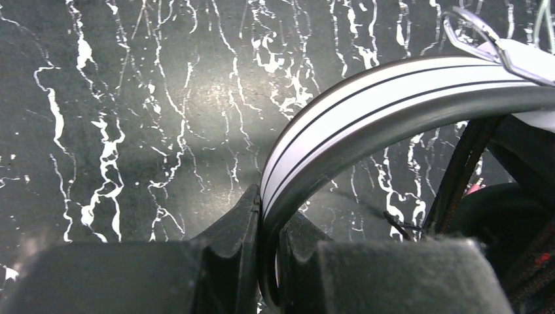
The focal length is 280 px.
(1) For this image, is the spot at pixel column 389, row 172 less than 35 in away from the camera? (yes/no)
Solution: Yes
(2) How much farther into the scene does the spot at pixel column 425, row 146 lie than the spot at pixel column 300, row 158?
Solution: 12.2 in
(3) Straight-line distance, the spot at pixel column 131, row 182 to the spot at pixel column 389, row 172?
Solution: 12.6 in
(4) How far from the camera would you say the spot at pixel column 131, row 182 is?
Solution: 11.8 in
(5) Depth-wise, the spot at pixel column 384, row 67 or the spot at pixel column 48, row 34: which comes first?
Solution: The spot at pixel column 384, row 67
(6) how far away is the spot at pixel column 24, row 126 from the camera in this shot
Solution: 10.5 in
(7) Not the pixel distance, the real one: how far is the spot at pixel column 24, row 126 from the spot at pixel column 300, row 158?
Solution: 12.0 in
